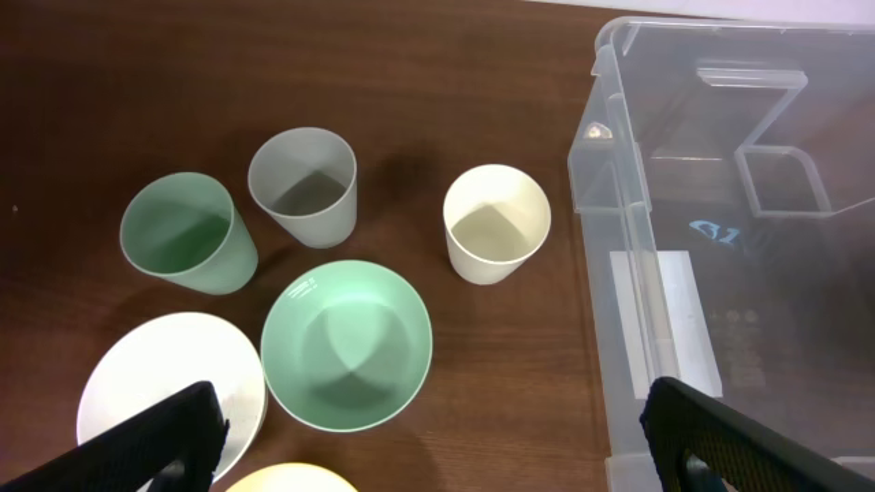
If the white plate near column 183, row 349 were slid to the green cup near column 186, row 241, which way would it move in the image, down or up? up
Moving the green bowl near column 347, row 325 horizontally to reach the green cup: right or left? left
Could you check if the green bowl near column 347, row 325 is to the left or right of the white plate near column 183, row 349 in this image? right
